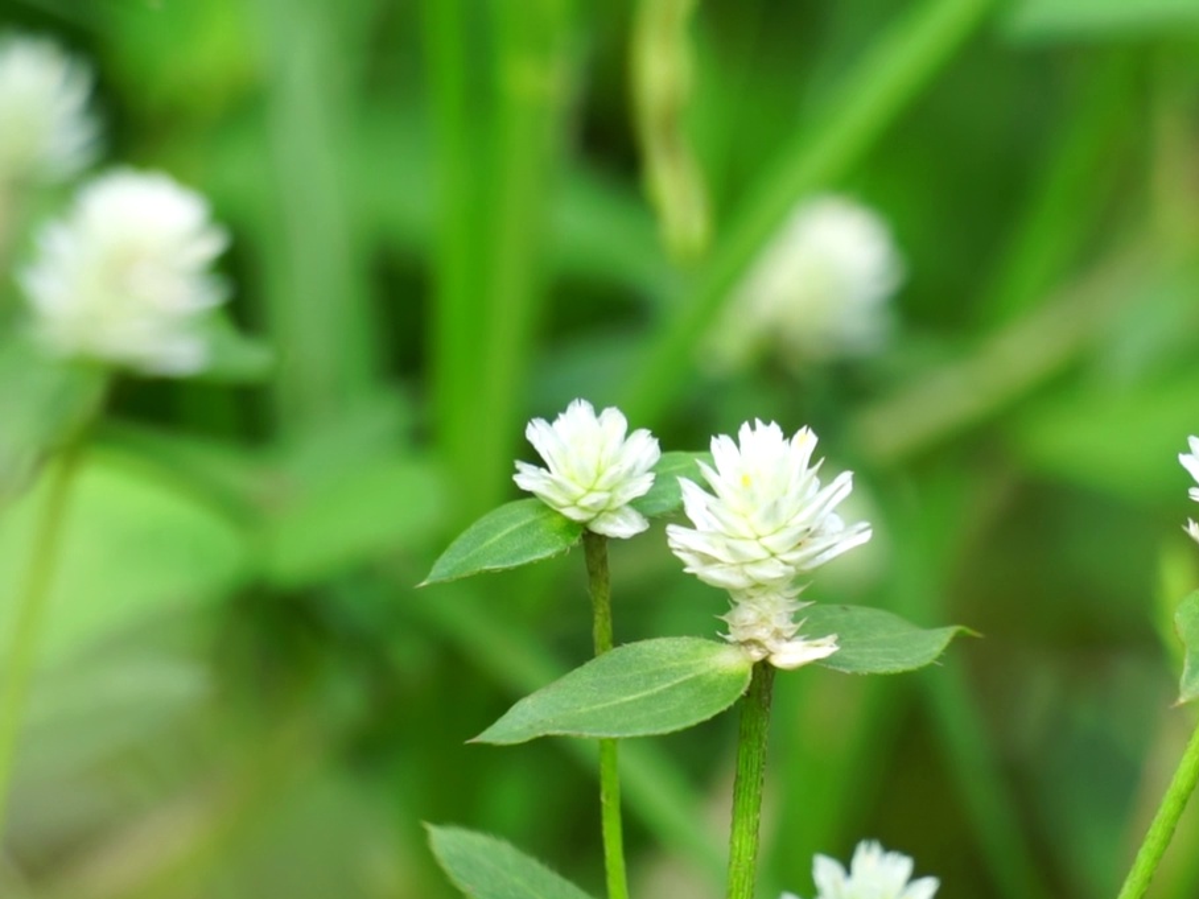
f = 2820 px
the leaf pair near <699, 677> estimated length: 43 mm
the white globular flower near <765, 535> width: 17 mm
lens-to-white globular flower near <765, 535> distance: 240 mm
